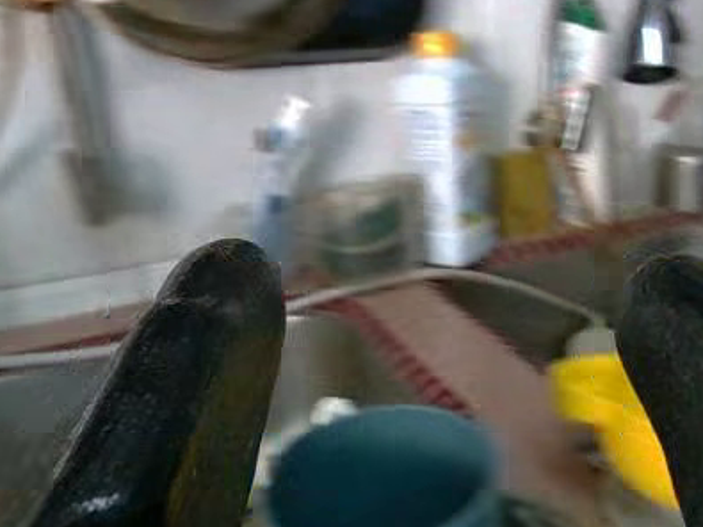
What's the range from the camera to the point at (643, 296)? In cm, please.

Depth: 9.6 centimeters.

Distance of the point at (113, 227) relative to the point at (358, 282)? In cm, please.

It comes to 23.8 centimeters.

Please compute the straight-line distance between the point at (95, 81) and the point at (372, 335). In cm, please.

I get 33.6 centimeters.

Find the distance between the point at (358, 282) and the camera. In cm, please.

I'd estimate 66.3 centimeters.

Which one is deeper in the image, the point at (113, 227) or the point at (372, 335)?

The point at (113, 227) is more distant.

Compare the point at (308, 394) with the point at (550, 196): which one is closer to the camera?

Should be the point at (308, 394).

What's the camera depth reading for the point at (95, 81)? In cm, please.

Somewhere near 64.7 centimeters.

